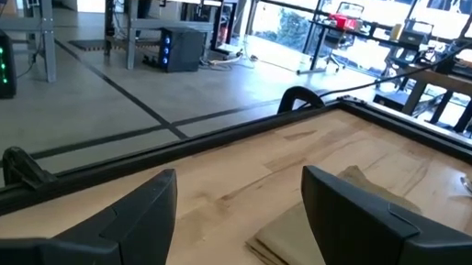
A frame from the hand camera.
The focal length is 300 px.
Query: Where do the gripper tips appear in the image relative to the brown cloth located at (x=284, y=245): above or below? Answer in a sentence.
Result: In the image, the gripper tips are above the brown cloth located at (x=284, y=245).
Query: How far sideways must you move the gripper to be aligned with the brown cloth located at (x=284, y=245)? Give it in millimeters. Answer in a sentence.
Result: With respect to the gripper tips, the lateral displacement of the brown cloth located at (x=284, y=245) is 64 mm to the right.
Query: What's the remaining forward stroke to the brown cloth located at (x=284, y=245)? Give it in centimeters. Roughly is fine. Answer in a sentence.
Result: Moving straight along its axis, the tool tip reaches the level of the brown cloth located at (x=284, y=245) after 15 cm.
